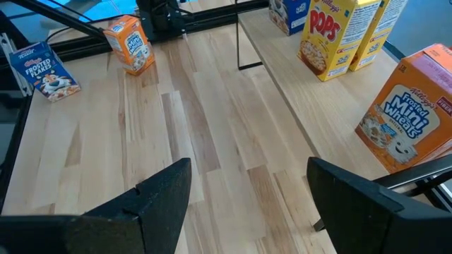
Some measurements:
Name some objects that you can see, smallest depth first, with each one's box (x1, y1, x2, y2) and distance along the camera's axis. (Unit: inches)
- orange cereal box: [356, 44, 452, 173]; 8.5 in
- yellow cereal box: [350, 0, 408, 71]; 11.1 in
- yellow cereal box: [298, 0, 381, 81]; 11.4 in
- wooden shelf: [239, 9, 397, 179]; 12.4 in
- blue cereal box: [269, 0, 310, 35]; 15.2 in
- blue cereal box: [10, 42, 81, 102]; 19.2 in
- yellow cereal box: [104, 16, 155, 75]; 20.8 in

